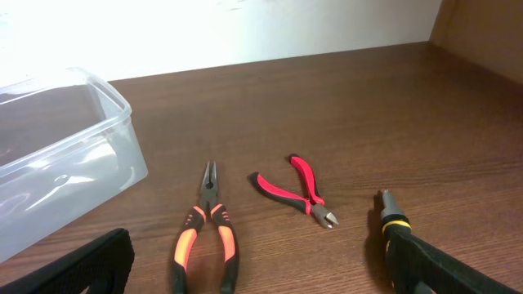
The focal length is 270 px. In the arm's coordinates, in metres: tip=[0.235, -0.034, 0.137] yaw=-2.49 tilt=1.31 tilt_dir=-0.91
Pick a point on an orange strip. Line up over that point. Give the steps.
Orange strip: pixel (188, 237)
Spot straight below the gripper: below the picture
Gap right in the picture: about -0.075 m
Gap up in the picture: about 0.088 m
Picture right, in the arm's axes = (cos(yaw), sin(yaw)) = (cos(-2.49), sin(-2.49)) = (-0.795, -0.606)
Picture up, in the arm's axes = (-sin(yaw), cos(yaw)) = (0.606, -0.795)
Move = gap right * picture right + gap up * picture up = -0.075 * (-0.795, -0.606) + 0.088 * (0.606, -0.795) = (0.113, -0.025) m
Target = tip + move = (0.235, -0.034) + (0.113, -0.025) = (0.348, -0.059) m
Length of the move = sqrt(0.113^2 + (-0.025)^2) = 0.116 m
Already lined up (within 0.02 m)? 0.116 >= 0.02, so no
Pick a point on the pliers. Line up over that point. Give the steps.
Pliers: pixel (211, 209)
Spot straight below the gripper: below the picture
Gap right in the picture: about -0.059 m
Gap up in the picture: about 0.123 m
Picture right, in the arm's axes = (cos(yaw), sin(yaw)) = (cos(-2.49), sin(-2.49)) = (-0.795, -0.606)
Picture up, in the arm's axes = (-sin(yaw), cos(yaw)) = (0.606, -0.795)
Move = gap right * picture right + gap up * picture up = -0.059 * (-0.795, -0.606) + 0.123 * (0.606, -0.795) = (0.121, -0.062) m
Target = tip + move = (0.235, -0.034) + (0.121, -0.062) = (0.356, -0.096) m
Length of the move = sqrt(0.121^2 + (-0.062)^2) = 0.136 m
Already lined up (within 0.02 m)? 0.136 >= 0.02, so no
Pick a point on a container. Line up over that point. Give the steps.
Container: pixel (71, 158)
Spot straight below the gripper: below the picture
Gap right in the picture: about -0.187 m
Gap up in the picture: about 0.136 m
Picture right, in the arm's axes = (cos(yaw), sin(yaw)) = (cos(-2.49), sin(-2.49)) = (-0.795, -0.606)
Picture up, in the arm's axes = (-sin(yaw), cos(yaw)) = (0.606, -0.795)
Move = gap right * picture right + gap up * picture up = -0.187 * (-0.795, -0.606) + 0.136 * (0.606, -0.795) = (0.231, 0.005) m
Target = tip + move = (0.235, -0.034) + (0.231, 0.005) = (0.466, -0.029) m
Length of the move = sqrt(0.231^2 + 0.005^2) = 0.231 m
Already lined up (within 0.02 m)? 0.231 >= 0.02, so no
